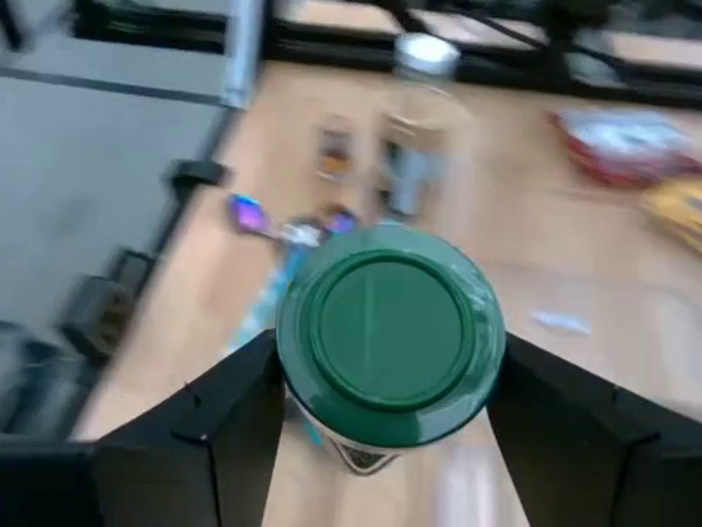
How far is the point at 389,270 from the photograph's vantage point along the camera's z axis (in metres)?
0.084

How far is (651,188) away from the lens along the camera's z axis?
0.481 meters

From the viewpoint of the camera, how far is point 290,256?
15.98 inches

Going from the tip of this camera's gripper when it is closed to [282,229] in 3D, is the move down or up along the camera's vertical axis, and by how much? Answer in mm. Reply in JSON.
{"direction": "up", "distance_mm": 50}

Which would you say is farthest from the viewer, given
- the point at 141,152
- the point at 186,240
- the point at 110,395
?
the point at 141,152

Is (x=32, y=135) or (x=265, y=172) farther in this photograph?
(x=32, y=135)

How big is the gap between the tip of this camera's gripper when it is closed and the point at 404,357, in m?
0.031

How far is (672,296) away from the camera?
0.409 meters

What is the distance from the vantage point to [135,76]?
6.494 feet

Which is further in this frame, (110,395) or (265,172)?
(265,172)

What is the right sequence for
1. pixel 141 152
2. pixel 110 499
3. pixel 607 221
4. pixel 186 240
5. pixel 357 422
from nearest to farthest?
pixel 110 499
pixel 357 422
pixel 186 240
pixel 607 221
pixel 141 152

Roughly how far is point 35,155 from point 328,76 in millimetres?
1517

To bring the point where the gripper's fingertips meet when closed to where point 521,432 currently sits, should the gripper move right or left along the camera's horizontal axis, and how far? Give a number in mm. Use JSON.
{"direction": "right", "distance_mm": 24}

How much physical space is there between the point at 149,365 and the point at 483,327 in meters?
0.318

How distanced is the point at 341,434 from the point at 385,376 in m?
0.012

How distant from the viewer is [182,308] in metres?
0.375

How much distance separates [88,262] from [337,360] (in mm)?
1495

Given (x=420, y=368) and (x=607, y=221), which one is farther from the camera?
(x=607, y=221)

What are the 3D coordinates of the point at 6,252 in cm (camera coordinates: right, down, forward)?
(-102.9, -3.3, 136.2)

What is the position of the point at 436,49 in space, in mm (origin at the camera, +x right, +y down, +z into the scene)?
(79, -199, 439)

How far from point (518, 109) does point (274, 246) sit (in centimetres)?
35.1

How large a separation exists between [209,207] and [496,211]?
277 millimetres

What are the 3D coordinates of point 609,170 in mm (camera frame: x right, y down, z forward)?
(260, -94, 481)

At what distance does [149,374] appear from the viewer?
338 mm

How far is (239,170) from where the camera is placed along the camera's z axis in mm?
479

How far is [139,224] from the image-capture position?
1.458m

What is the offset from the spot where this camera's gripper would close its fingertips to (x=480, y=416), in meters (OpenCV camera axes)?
(0.084, 0.089, 0.223)
